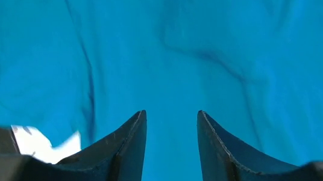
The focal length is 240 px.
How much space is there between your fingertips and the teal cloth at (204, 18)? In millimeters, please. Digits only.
117
